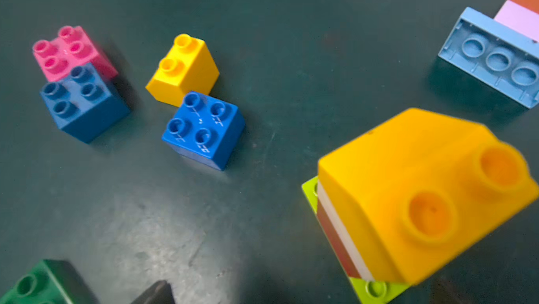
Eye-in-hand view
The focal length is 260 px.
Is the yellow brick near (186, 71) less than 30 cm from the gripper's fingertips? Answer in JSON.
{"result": true}
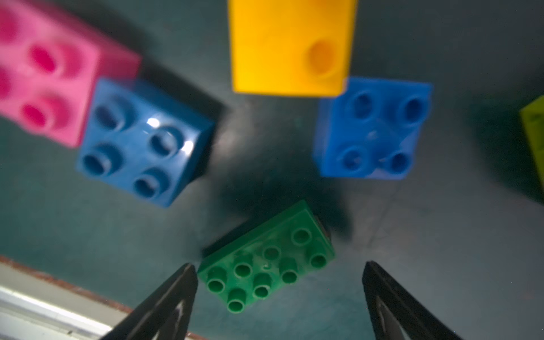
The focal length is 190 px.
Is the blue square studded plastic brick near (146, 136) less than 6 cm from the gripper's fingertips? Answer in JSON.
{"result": false}
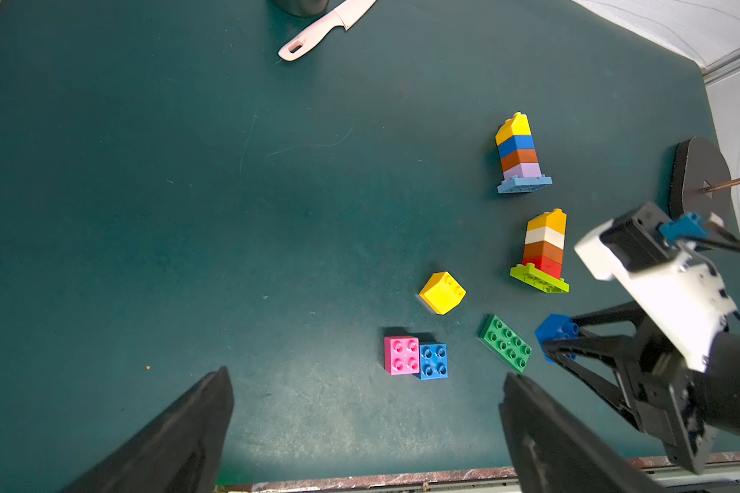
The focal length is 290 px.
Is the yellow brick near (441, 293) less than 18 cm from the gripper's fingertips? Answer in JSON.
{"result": false}
